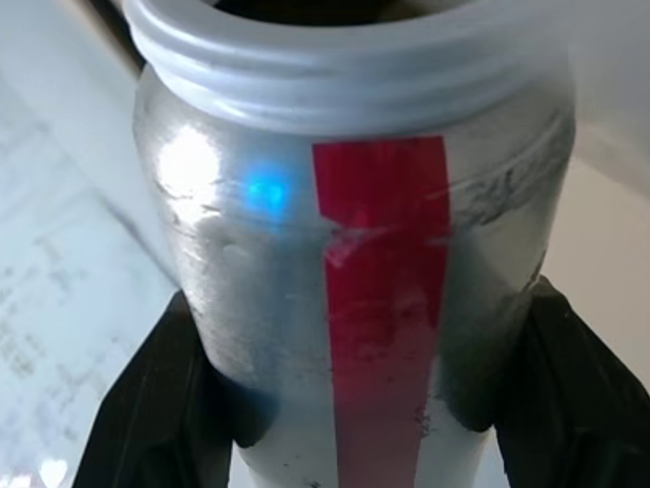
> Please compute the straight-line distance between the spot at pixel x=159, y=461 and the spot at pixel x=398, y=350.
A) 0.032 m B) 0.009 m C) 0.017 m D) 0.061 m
A
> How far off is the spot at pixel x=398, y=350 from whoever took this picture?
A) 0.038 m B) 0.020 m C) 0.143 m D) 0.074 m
D
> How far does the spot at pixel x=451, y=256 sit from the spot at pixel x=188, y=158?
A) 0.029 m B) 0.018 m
A
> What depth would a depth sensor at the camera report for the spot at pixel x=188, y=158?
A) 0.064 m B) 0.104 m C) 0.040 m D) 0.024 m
A
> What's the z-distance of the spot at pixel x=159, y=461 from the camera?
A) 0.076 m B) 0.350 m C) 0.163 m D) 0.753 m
A
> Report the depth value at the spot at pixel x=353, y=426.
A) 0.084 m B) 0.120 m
A
